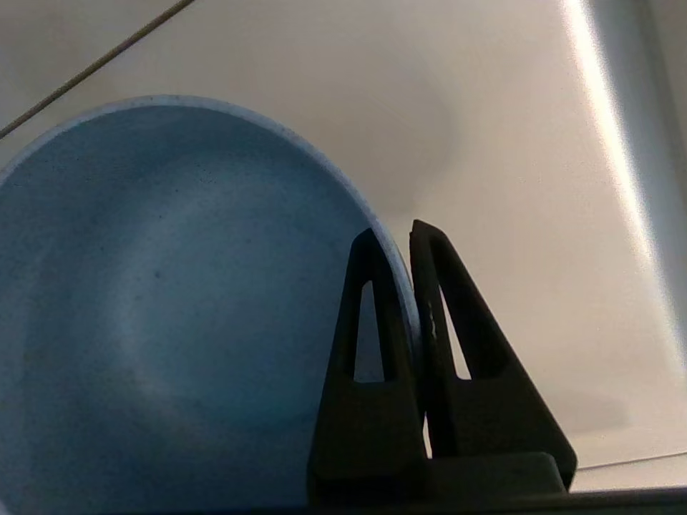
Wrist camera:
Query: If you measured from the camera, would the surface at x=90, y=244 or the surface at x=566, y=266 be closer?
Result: the surface at x=90, y=244
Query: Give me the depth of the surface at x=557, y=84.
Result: 18.5 centimetres
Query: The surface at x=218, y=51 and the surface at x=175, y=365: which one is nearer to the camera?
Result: the surface at x=175, y=365
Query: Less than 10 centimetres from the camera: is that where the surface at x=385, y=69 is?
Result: no
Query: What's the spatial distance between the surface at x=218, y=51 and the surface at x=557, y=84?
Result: 14.6 centimetres
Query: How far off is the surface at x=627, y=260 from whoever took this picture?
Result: 21.2 centimetres
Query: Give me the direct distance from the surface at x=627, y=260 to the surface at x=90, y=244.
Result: 22.5 centimetres
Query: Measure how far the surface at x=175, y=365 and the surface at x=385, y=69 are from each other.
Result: 14.8 centimetres
